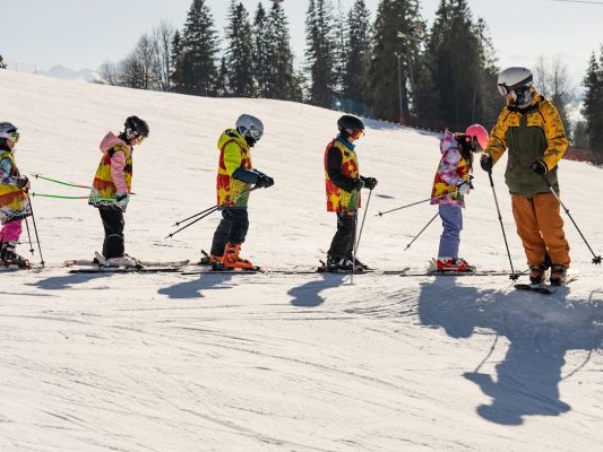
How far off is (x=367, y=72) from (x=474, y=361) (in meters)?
51.5

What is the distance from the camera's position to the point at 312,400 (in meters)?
4.05

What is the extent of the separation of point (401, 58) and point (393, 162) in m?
27.5

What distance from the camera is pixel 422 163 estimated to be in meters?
27.5

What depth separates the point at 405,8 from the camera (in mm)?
50401

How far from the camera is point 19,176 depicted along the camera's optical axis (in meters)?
8.37

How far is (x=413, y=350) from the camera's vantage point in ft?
16.6

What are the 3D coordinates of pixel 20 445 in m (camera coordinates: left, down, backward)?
(1.26, 0.99, -3.28)

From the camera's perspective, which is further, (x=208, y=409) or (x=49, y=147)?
(x=49, y=147)

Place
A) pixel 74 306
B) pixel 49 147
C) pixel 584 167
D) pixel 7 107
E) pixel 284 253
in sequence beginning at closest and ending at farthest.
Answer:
pixel 74 306 → pixel 284 253 → pixel 49 147 → pixel 7 107 → pixel 584 167

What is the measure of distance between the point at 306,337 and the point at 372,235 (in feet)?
27.8

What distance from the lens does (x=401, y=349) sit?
507 cm

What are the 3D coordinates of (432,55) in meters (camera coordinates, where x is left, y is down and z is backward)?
(-10.31, -13.38, -56.19)

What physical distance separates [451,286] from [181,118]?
2394 centimetres

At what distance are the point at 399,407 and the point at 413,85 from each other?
49.9 m

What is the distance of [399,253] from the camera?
11.5 meters

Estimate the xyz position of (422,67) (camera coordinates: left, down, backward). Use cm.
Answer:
(-899, -1180, -5310)

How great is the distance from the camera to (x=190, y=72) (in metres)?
65.4

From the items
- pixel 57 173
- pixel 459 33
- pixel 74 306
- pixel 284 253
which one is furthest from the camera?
pixel 459 33

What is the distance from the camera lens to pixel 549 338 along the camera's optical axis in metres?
5.20

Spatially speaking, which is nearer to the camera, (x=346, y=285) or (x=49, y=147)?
(x=346, y=285)

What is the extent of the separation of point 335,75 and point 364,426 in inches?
2774

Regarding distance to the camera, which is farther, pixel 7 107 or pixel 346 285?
pixel 7 107
